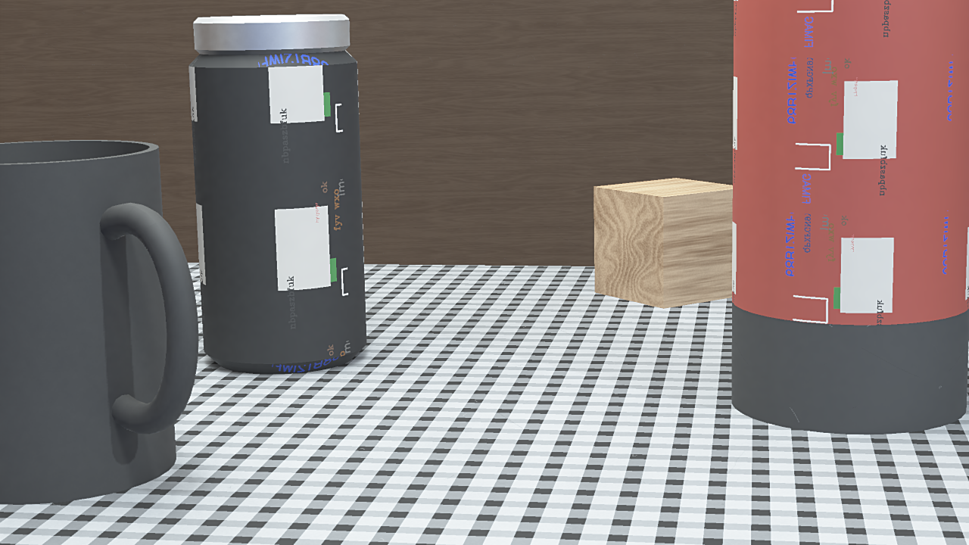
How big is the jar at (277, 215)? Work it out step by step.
Actual span ≈ 14.9 cm
Edge pixels: (271, 15), (283, 373)
Span in the image = √((283 − 271)² + (373 − 15)²) = 358 px
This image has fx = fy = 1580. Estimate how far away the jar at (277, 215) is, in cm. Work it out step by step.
Distance from the camera = focal length × actual span / span in the image = 1580 × 14.9 / 358 = 65.8 cm
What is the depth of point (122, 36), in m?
3.630
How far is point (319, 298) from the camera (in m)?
0.667
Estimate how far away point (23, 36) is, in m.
3.633
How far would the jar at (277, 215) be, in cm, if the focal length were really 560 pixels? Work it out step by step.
Distance from the camera = focal length × actual span / span in the image = 560 × 14.9 / 358 = 23.3 cm
